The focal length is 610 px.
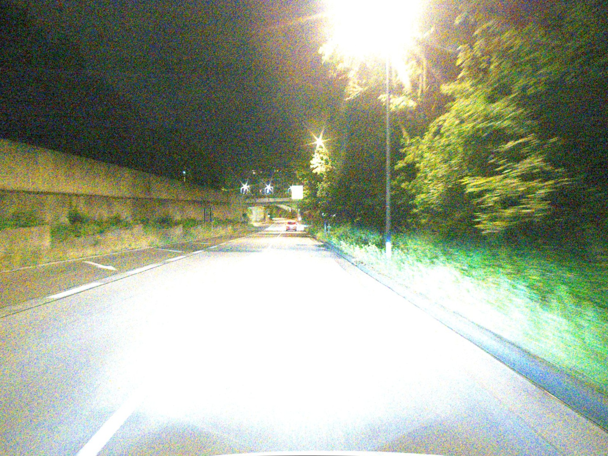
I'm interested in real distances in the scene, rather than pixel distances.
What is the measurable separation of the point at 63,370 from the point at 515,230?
990cm

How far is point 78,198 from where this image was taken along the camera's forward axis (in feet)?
107

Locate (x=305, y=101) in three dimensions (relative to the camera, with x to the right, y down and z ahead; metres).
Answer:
(0.19, -13.32, 67.67)

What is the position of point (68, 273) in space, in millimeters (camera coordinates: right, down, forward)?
(-6910, 1265, 18033)

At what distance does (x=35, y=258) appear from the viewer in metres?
20.7

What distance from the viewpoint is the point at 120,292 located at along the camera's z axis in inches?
524

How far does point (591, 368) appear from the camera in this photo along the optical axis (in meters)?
5.53

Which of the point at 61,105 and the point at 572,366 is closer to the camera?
the point at 572,366

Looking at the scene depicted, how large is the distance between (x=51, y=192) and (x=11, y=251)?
1010 centimetres

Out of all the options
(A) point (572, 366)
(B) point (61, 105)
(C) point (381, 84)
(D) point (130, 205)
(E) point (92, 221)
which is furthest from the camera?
(B) point (61, 105)

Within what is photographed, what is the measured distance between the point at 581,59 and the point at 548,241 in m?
3.42

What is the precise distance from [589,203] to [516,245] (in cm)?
225

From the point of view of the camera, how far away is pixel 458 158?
16.2 metres

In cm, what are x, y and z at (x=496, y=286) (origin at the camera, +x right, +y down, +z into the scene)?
(324, 94, 1031)

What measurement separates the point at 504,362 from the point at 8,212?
19193 mm

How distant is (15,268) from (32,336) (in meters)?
11.6

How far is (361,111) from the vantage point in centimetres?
3009

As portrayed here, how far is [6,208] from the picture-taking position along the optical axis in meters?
24.3

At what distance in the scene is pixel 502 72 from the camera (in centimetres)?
1313

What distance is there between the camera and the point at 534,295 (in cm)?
844

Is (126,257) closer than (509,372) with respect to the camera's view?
No

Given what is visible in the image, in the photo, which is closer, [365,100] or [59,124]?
[365,100]

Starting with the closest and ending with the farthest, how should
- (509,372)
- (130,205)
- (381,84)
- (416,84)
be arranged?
(509,372) < (416,84) < (381,84) < (130,205)
